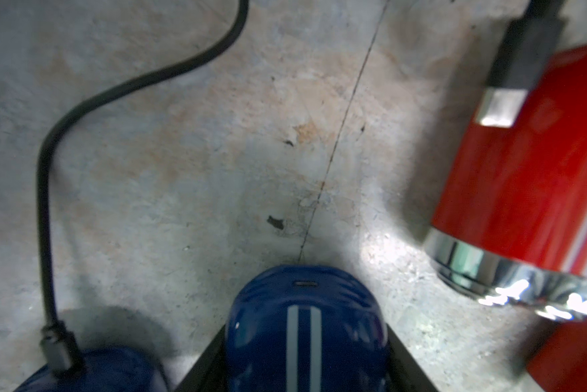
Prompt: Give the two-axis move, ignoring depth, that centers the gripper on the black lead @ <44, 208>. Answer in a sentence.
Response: Jog 3.7 inches left and 2.0 inches up.

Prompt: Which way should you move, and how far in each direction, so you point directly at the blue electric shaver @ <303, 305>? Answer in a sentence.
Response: Move 0.0 inches left and 1.3 inches up.

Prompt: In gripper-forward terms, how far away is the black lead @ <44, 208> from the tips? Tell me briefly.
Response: Estimated 0.3 inches.

